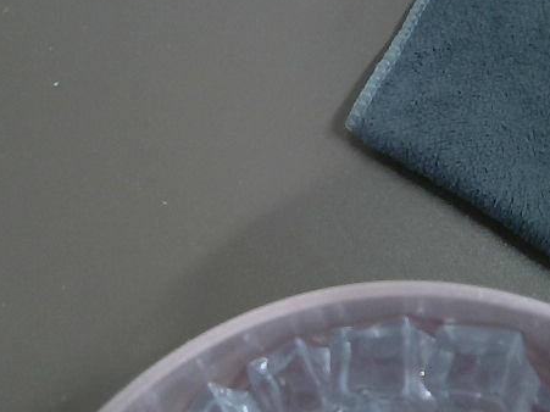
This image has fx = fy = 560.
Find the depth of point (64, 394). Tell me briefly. The camera sees point (64, 394) at a depth of 8.7 inches.
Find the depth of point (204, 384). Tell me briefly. The camera sees point (204, 384) at a depth of 6.2 inches.
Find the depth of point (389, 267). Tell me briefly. The camera sees point (389, 267) at a depth of 9.1 inches.
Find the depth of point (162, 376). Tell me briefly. The camera sees point (162, 376) at a depth of 5.0 inches.
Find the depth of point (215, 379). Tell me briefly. The camera sees point (215, 379) at a depth of 6.3 inches.
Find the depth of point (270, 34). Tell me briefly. The camera sees point (270, 34) at a depth of 10.1 inches.
